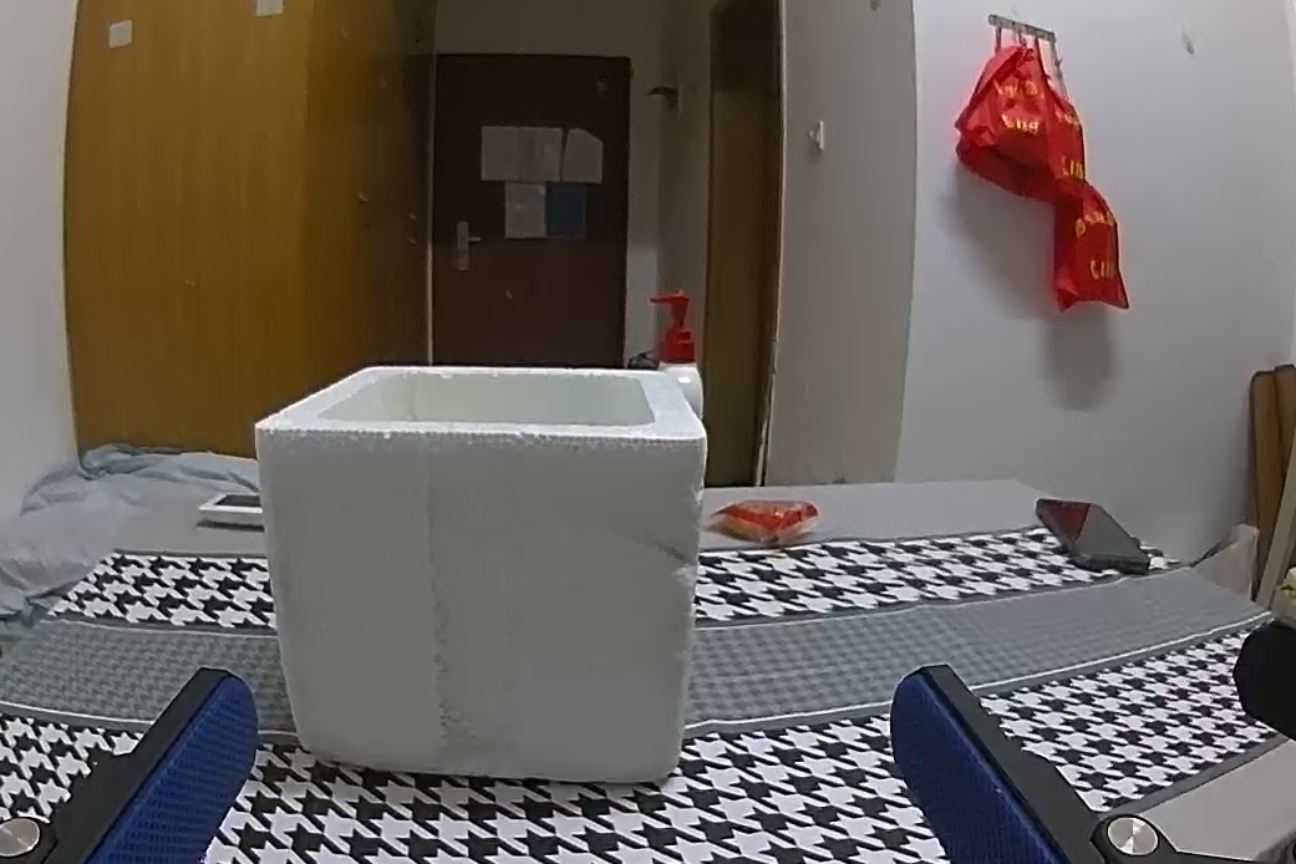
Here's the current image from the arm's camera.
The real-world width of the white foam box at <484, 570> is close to 17.5 cm.
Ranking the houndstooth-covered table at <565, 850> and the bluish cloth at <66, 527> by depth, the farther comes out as the bluish cloth.
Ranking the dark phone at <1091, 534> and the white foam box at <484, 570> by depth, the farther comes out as the dark phone.
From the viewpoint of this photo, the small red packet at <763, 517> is 62.2 cm away.
